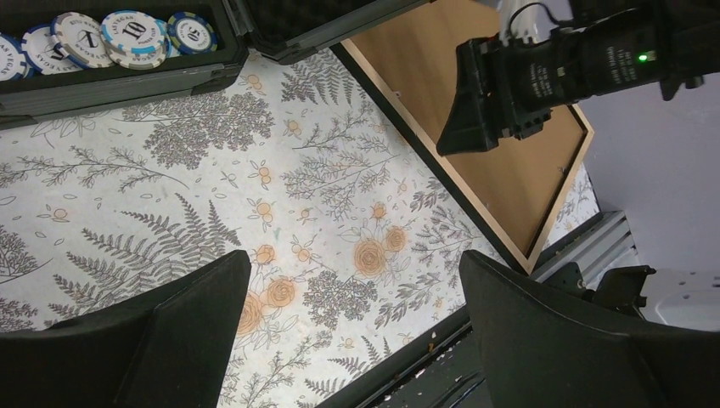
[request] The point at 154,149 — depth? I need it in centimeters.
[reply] 31.3 cm
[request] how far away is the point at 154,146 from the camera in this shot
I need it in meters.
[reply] 0.314 m
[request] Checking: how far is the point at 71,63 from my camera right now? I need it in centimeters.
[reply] 26.0 cm
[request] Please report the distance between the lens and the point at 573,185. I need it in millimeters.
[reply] 631 mm
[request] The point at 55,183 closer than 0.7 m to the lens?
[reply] yes
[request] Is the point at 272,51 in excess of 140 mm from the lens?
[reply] yes
